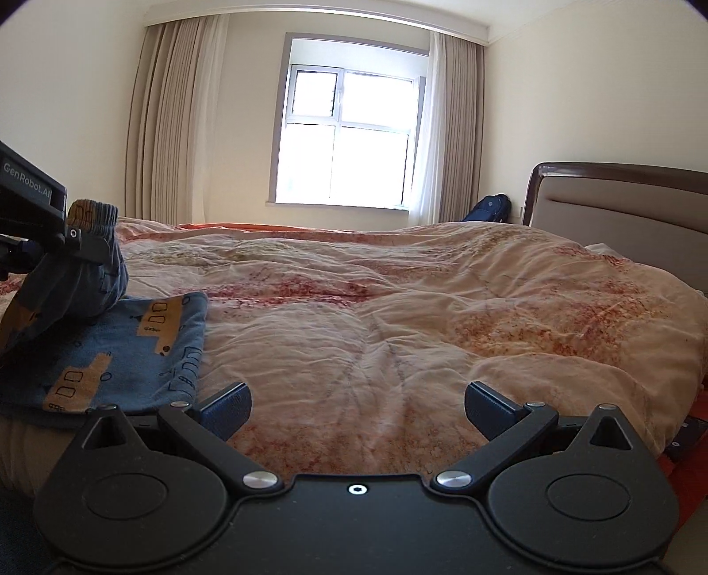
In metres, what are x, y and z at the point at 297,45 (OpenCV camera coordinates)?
(-0.579, -2.462, 2.388)

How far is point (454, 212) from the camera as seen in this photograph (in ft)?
9.37

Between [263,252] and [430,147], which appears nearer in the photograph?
[263,252]

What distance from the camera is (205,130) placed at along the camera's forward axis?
2.28 m

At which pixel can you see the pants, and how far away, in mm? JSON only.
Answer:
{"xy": [128, 350], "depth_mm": 220}

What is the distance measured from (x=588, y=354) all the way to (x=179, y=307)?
0.39m

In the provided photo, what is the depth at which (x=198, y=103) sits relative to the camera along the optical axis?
7.092ft

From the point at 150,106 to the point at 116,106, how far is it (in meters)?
0.34

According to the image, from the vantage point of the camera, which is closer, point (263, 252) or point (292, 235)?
point (263, 252)

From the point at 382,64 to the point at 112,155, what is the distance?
2.77 metres

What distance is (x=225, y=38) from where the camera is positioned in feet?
6.79

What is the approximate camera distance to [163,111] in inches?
83.09

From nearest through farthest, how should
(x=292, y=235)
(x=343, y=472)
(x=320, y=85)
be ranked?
(x=343, y=472) → (x=292, y=235) → (x=320, y=85)

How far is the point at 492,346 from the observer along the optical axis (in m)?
0.30

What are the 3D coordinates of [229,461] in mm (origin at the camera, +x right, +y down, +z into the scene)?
(-28, 33, 61)

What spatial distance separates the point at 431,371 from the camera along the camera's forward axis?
237 mm

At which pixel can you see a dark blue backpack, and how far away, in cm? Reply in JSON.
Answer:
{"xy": [491, 208], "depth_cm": 237.6}

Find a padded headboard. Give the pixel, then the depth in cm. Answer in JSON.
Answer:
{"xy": [620, 208], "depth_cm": 113.0}

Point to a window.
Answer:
(350, 137)

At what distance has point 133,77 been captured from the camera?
189.5cm

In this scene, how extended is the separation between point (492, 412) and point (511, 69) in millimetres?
3039
